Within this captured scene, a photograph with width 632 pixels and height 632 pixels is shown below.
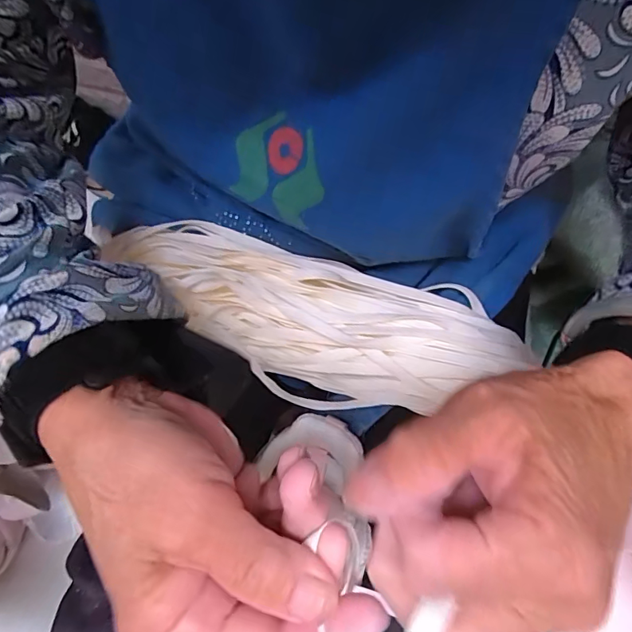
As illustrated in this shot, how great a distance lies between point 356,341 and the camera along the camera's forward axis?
12.01 inches

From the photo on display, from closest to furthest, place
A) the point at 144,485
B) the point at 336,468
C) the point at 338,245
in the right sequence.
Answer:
the point at 144,485 → the point at 338,245 → the point at 336,468

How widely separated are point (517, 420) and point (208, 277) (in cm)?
21.4

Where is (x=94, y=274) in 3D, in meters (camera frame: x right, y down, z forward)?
(-0.096, -0.018, 0.197)

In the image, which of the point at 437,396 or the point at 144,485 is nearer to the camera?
the point at 144,485

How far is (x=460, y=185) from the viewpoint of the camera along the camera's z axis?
228 mm

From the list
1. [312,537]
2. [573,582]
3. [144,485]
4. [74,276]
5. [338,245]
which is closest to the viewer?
[573,582]

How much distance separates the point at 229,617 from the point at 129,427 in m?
0.07

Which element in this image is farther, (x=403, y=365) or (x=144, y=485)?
(x=403, y=365)

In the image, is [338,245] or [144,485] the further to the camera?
[338,245]

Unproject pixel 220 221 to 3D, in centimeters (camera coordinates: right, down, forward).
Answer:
(-6.9, -6.9, 33.2)

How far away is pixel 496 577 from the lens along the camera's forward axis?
127 millimetres

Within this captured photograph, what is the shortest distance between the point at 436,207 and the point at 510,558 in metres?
0.17

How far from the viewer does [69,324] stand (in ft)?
0.58

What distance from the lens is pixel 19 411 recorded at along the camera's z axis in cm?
16.3

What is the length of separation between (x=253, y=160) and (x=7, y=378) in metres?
0.18

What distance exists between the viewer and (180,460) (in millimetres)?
150

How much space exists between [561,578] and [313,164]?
21.5 cm

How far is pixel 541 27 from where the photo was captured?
0.18 m

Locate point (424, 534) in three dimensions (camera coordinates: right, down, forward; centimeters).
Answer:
(3.3, 6.6, 13.8)

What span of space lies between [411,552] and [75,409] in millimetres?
120

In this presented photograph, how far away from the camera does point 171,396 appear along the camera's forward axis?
0.19m

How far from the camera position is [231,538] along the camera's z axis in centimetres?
14.6
